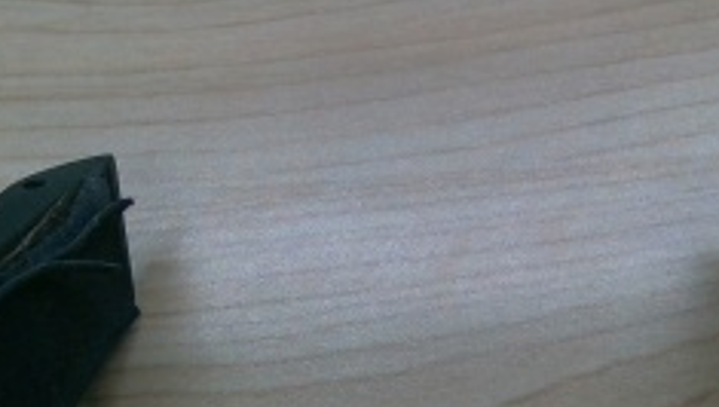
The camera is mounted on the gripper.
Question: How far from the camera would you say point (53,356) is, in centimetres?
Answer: 7.3 cm

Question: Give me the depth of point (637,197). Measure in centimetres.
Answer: 10.2 cm

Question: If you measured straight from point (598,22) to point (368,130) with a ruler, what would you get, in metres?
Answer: 0.046 m

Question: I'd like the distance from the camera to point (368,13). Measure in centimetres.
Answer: 11.7 cm

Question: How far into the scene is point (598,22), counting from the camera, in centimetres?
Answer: 11.4 cm

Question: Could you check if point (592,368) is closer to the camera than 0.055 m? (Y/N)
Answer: N

